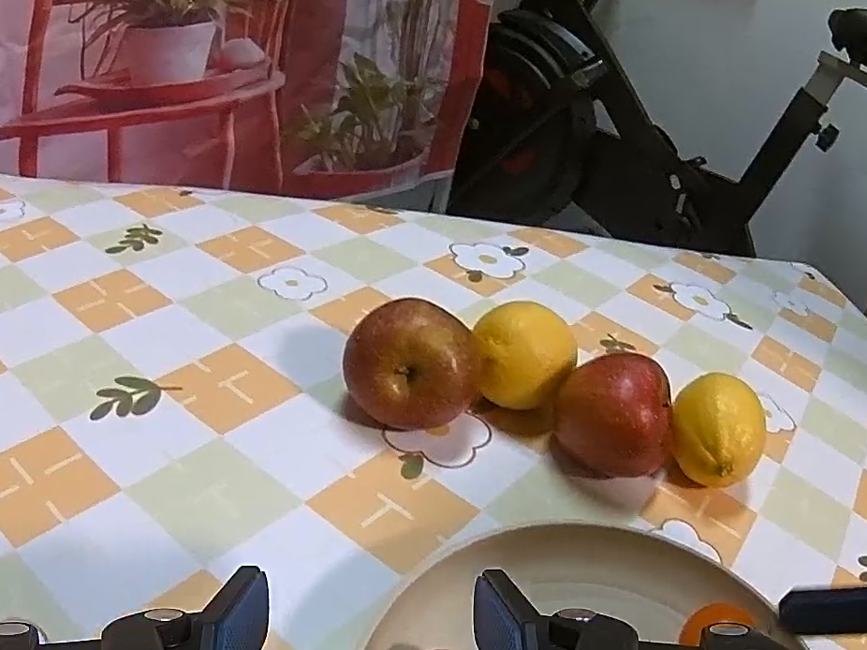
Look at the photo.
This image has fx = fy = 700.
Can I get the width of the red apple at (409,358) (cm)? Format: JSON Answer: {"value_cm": 6.4}
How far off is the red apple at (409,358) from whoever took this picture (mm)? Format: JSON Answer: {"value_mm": 316}
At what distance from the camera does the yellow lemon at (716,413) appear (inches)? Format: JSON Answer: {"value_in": 12.5}
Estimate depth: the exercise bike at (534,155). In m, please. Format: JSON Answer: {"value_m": 1.390}
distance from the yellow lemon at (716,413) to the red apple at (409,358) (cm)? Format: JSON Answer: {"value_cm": 15.5}
